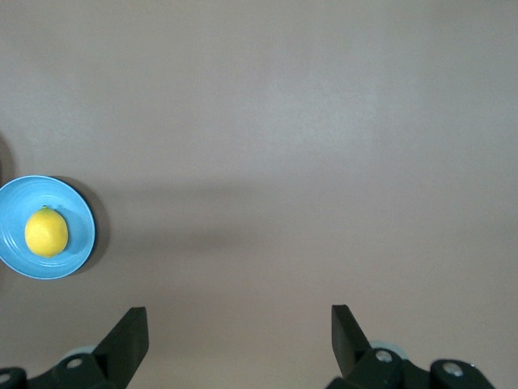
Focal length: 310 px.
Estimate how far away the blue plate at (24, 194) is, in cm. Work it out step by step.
Physical size ≈ 19.5 cm
Edges: (47, 177), (47, 279)
Apparent size = 279 − 177 = 102 px
Distance from the camera = focal length × physical size / apparent size = 310 × 19.5 / 102 = 59.3 cm
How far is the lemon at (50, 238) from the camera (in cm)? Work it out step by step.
Physical size ≈ 7.8 cm
Edges: (30, 217), (62, 250)
Apparent size = √((62 − 30)² + (250 − 217)²) = 46 px
Distance from the camera = focal length × physical size / apparent size = 310 × 7.8 / 46 = 52.6 cm
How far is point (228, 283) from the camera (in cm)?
61.3
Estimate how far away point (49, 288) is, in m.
0.62
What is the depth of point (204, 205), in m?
0.59
